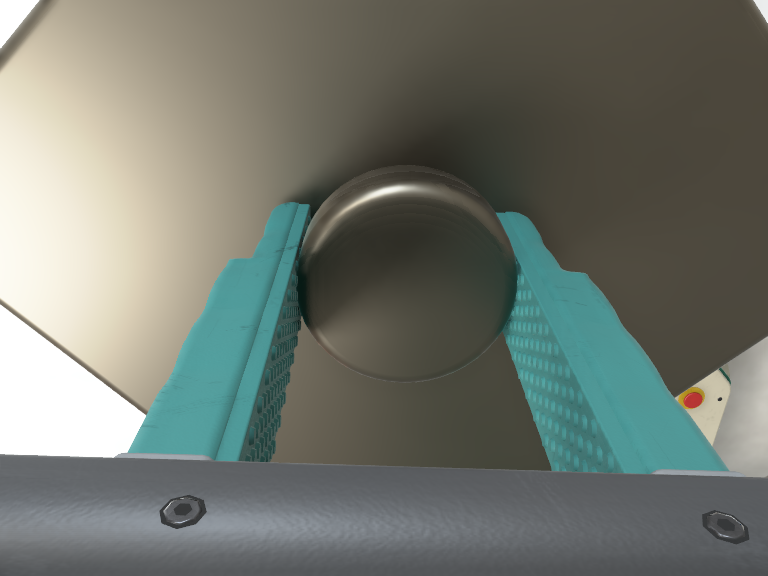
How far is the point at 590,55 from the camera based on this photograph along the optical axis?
185mm

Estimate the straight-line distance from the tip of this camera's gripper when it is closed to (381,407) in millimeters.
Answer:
62

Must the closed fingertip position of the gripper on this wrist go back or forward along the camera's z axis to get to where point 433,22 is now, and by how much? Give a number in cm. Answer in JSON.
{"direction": "back", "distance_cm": 2.7}

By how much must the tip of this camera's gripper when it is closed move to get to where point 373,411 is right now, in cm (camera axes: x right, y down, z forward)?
(-0.9, 5.7, 2.7)

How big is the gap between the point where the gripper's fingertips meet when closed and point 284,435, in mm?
84

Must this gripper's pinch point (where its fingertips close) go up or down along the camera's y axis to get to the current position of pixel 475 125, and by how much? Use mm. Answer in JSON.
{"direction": "up", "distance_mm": 33}

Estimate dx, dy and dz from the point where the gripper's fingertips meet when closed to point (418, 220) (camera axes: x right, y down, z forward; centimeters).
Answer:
(0.3, -0.2, -5.1)

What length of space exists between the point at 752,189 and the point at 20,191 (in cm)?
22.0

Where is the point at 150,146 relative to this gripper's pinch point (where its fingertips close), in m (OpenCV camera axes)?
(-0.073, -0.027, -0.014)

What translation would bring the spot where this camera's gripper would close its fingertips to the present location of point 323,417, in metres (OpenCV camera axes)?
(-0.026, 0.059, 0.028)

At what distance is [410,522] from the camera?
0.071 metres

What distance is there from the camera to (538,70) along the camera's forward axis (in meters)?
0.186

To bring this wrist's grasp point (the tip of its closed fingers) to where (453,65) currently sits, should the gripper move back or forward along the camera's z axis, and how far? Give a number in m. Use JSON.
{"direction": "back", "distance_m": 0.022}

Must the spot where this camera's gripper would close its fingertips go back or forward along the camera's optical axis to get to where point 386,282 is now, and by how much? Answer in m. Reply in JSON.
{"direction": "back", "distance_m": 0.044}

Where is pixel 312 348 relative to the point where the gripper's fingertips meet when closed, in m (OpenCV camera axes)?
(-0.029, 0.034, 0.016)

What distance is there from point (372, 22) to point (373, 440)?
140 mm

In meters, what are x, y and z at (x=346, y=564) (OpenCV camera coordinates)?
(-0.004, 0.027, 0.066)

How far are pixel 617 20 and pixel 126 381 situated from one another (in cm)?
19.0

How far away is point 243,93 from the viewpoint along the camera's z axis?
18.8 centimetres

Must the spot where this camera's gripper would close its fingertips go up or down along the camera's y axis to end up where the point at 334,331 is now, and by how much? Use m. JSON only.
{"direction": "down", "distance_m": 0.025}
